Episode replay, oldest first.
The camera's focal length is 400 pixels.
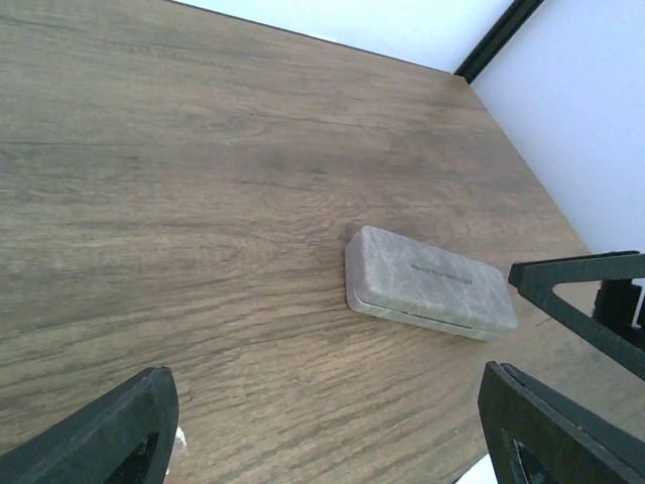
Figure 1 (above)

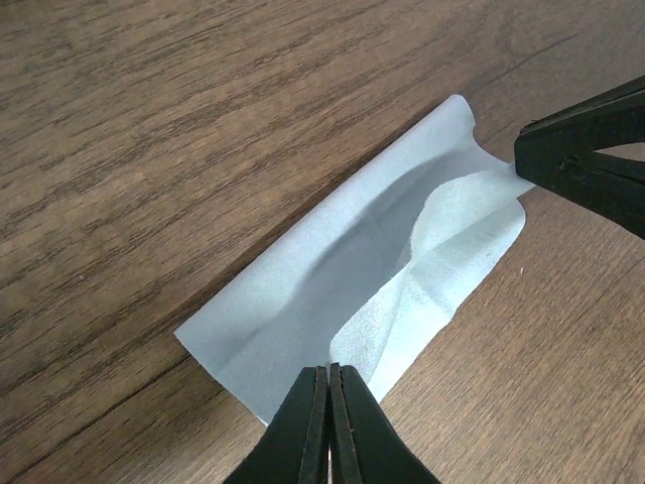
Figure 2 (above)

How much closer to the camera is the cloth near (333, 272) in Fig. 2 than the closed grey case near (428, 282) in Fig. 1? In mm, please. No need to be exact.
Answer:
193 mm
